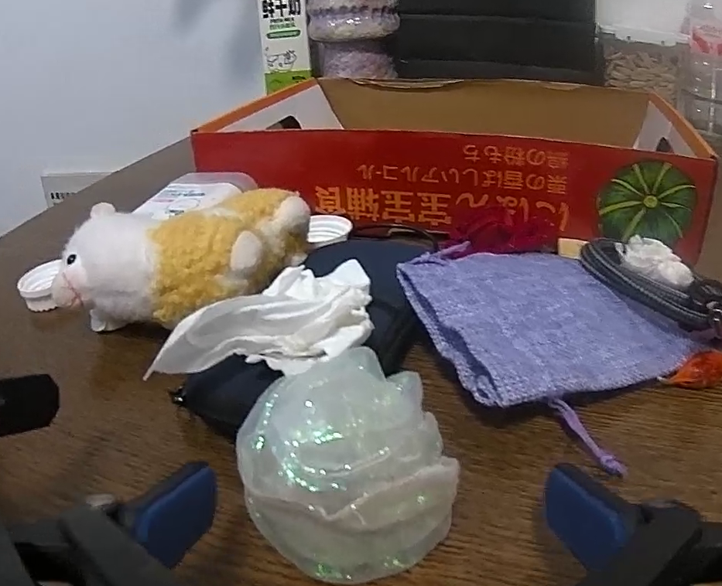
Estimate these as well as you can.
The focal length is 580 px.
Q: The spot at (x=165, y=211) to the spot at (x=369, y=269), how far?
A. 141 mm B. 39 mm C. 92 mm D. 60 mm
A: A
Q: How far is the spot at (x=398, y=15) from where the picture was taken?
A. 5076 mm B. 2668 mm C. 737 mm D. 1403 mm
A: C
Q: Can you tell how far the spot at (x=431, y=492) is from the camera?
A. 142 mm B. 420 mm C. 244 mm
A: A
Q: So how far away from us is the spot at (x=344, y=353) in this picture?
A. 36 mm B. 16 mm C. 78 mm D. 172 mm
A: D
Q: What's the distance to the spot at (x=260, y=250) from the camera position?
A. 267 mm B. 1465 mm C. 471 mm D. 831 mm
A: A
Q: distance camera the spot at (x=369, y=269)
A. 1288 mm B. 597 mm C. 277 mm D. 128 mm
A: C
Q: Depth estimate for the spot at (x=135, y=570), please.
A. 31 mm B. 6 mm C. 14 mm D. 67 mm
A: D
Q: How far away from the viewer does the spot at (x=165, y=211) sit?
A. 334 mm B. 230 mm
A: A
